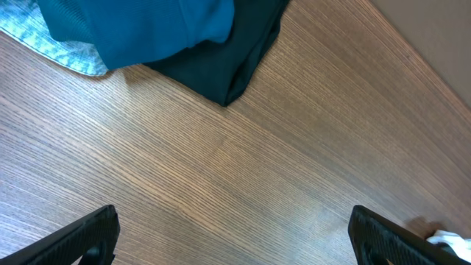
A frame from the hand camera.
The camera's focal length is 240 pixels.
Estimate how far the black garment at (229, 59) sits to the left or right of the gripper tips. Answer in a sentence.
The left-right offset of the black garment at (229, 59) with respect to the end effector is 6 mm left.
Report the black garment at (229, 59)'s offset above or below the gripper's aim line in the gripper's frame. Answer in a sentence.
The up/down offset of the black garment at (229, 59) from the tool axis, in the gripper frame, is 34 mm up.
Would a 80 mm advance of the TCP along its approach vector fall short of the black garment at (229, 59)?
Yes
